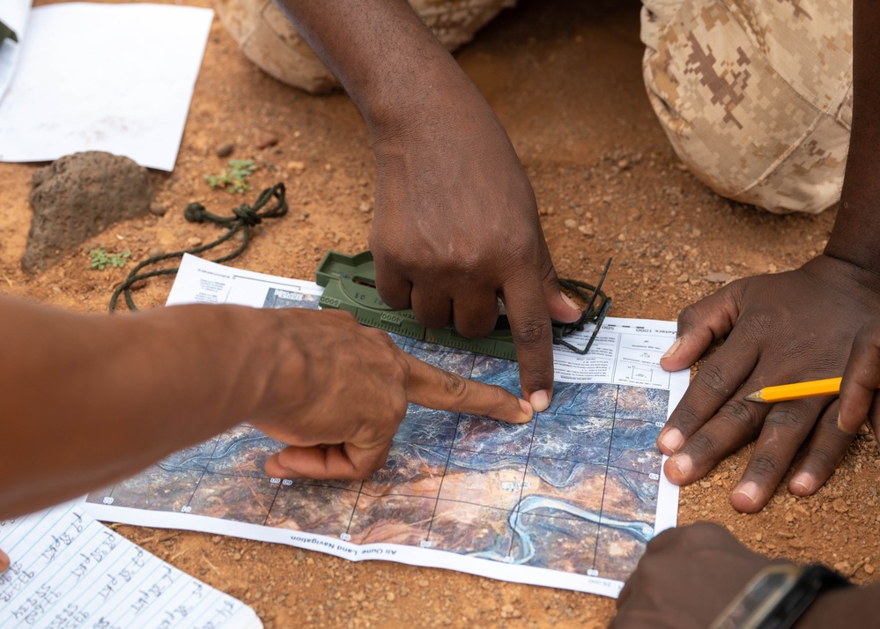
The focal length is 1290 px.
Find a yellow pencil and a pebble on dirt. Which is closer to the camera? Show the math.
Yellow pencil: pixel (796, 390), depth: about 61.1 cm
Pebble on dirt: pixel (81, 203), depth: about 79.2 cm
Compare the depths: 61.1 < 79.2
Closer to the camera: yellow pencil
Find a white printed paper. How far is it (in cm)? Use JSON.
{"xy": [447, 467], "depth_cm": 64.1}
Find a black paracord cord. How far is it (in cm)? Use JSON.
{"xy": [203, 215], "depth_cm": 79.6}
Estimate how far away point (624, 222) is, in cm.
78.8
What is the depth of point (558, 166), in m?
0.83
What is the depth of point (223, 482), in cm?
64.6
